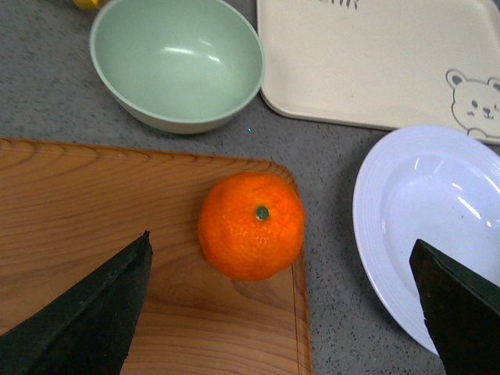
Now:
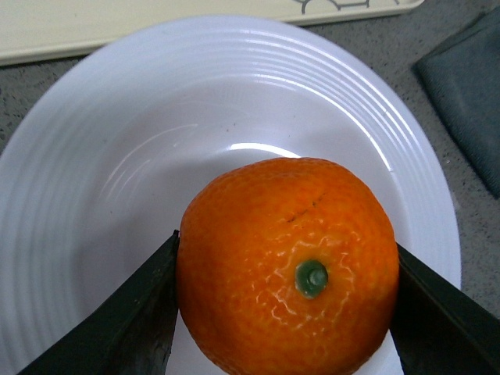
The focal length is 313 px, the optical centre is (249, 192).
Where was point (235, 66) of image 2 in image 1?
[445, 149]
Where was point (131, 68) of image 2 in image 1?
[406, 139]
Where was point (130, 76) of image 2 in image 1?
[406, 142]
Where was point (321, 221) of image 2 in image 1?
moved
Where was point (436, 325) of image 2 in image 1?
on the gripper
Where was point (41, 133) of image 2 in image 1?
[377, 154]
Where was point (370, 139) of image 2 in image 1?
out of view
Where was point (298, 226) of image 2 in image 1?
moved
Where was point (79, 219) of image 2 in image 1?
[383, 190]
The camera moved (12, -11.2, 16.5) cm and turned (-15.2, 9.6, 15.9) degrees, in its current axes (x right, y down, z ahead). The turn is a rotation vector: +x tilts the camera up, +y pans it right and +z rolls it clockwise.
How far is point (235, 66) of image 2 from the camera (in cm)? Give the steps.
In image 1: (445, 149)
Lens distortion: small
With the camera's turn undone = (445, 149) rotated by (15.2, -9.6, -15.9) degrees = (363, 20)
Parallax in x = 363 - 235 = 128 px
Pixels from centre = 363 - 249 = 114 px
Depth = (focal length * move right - pixels from centre * move ahead) / parallax = (313 * 12 - 114 * 16.5) / 128 = (3756 - 1881) / 128 = 1875 / 128 = 14.6 cm
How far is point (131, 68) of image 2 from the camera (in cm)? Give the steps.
In image 1: (406, 139)
Lens distortion: small
With the camera's turn undone = (406, 139) rotated by (15.2, -9.6, -15.9) degrees = (325, 18)
Parallax in x = 325 - 131 = 194 px
Pixels from centre = 325 - 249 = 76 px
Depth = (focal length * move right - pixels from centre * move ahead) / parallax = (313 * 12 - 76 * 16.5) / 194 = (3756 - 1254) / 194 = 2502 / 194 = 12.9 cm
